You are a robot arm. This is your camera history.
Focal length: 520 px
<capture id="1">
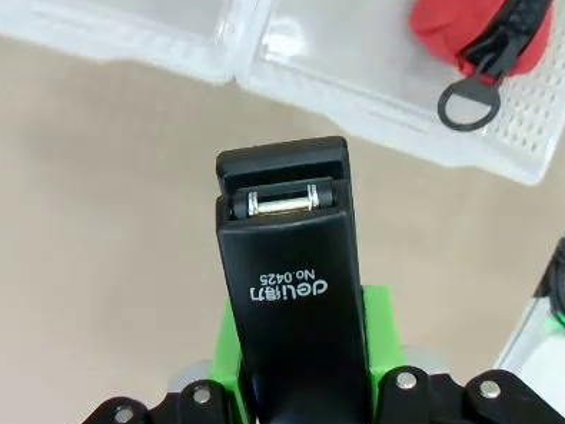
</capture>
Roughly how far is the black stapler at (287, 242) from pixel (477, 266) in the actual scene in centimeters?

Around 36.8 cm.

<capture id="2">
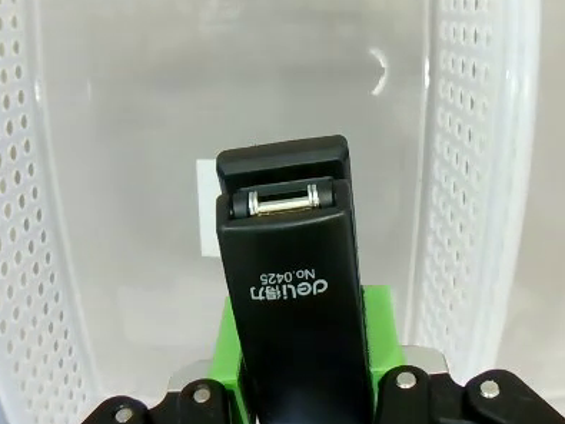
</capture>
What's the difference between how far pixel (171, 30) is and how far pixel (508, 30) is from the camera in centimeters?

Around 7.4 cm.

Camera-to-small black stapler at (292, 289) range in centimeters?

Around 10.9 cm.

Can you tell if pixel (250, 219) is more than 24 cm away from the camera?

No.

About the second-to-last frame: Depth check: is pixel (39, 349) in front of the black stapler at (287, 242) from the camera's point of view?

No.

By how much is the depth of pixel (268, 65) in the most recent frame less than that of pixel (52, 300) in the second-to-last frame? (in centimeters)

17.6 cm.

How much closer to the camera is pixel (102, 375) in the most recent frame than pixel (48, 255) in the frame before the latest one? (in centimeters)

8.5 cm.

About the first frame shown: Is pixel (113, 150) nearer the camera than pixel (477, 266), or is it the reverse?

Pixel (113, 150).

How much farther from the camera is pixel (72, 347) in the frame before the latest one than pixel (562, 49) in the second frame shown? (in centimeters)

20.9 cm.

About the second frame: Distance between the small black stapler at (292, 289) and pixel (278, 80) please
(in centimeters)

Around 13.6 cm.

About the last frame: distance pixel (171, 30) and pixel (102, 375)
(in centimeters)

Around 20.7 cm.

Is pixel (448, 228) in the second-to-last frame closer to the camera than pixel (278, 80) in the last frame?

No.

